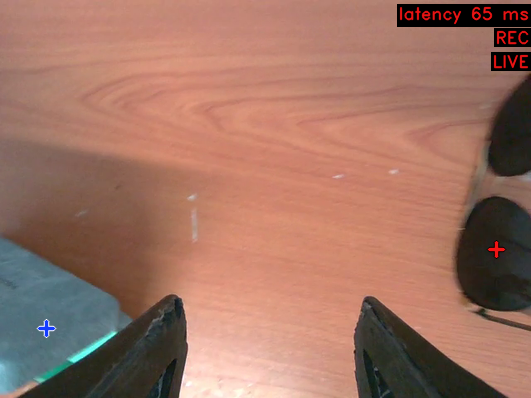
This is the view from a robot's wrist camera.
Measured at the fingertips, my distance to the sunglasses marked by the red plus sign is 156 millimetres.
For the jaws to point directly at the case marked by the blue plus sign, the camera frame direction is down.
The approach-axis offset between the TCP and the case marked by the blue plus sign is 38 millimetres.
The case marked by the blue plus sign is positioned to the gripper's left.
